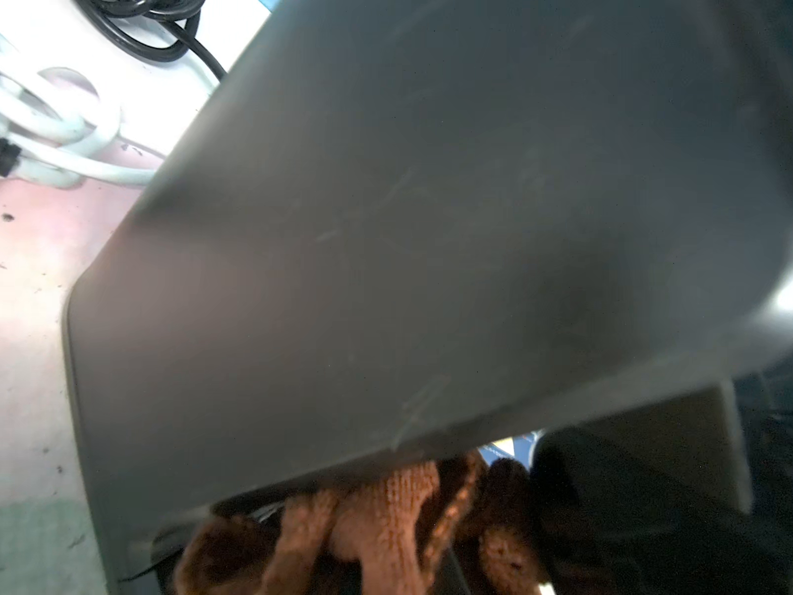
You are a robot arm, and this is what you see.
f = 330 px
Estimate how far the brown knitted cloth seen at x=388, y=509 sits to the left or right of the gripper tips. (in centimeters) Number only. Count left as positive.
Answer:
0.2
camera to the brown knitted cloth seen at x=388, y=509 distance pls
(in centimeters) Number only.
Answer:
6.1
